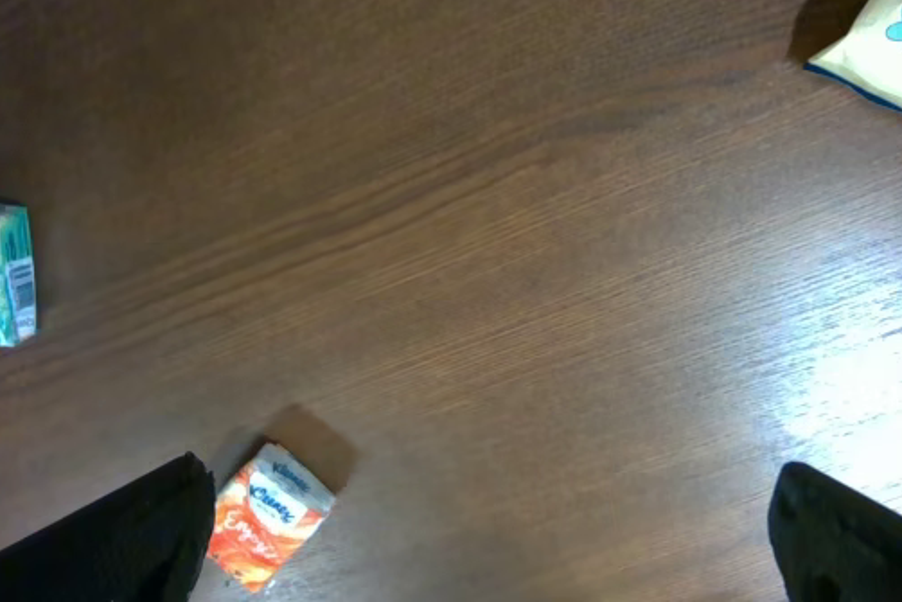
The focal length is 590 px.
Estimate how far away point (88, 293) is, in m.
0.328
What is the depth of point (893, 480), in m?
0.322
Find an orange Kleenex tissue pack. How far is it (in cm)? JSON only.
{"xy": [272, 504], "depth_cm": 33.4}
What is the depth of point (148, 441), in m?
0.350
